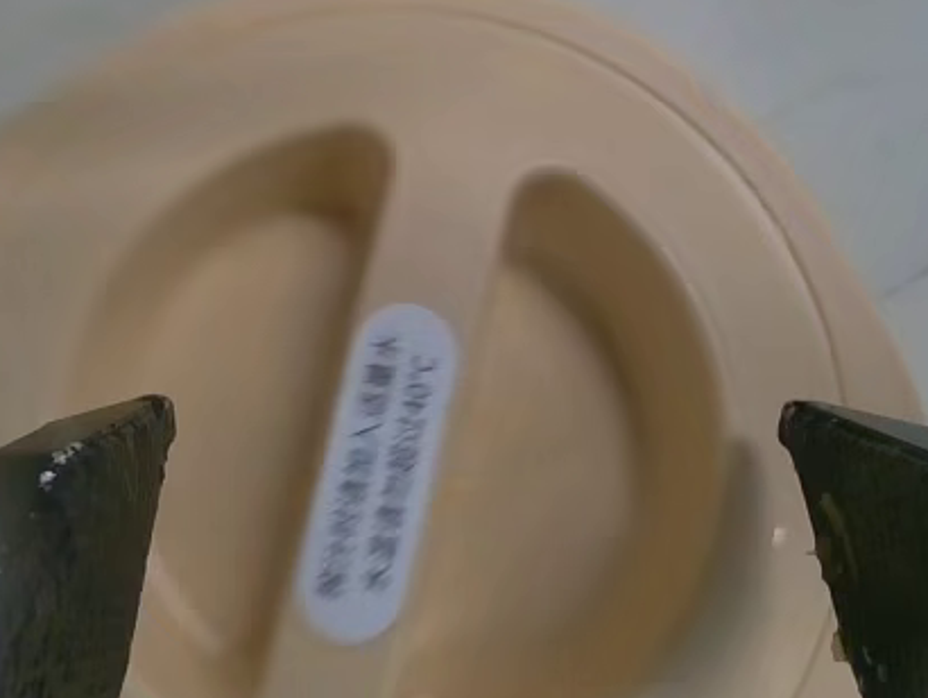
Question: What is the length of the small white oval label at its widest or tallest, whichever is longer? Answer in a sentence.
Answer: In real life, the small white oval label is about 3.9 cm long.

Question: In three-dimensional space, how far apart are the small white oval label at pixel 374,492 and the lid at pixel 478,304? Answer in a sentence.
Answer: In the real scene, the small white oval label at pixel 374,492 and the lid at pixel 478,304 are separated by 2.5 cm, point to point.

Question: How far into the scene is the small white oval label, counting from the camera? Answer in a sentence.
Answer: Along the camera's viewing axis, the small white oval label is 10.0 cm out.

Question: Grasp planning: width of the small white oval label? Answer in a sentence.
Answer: The width across the small white oval label works out to 1.2 cm.

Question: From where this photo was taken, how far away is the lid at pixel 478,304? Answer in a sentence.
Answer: In camera coordinates, the lid at pixel 478,304 has a depth of 10.6 cm.

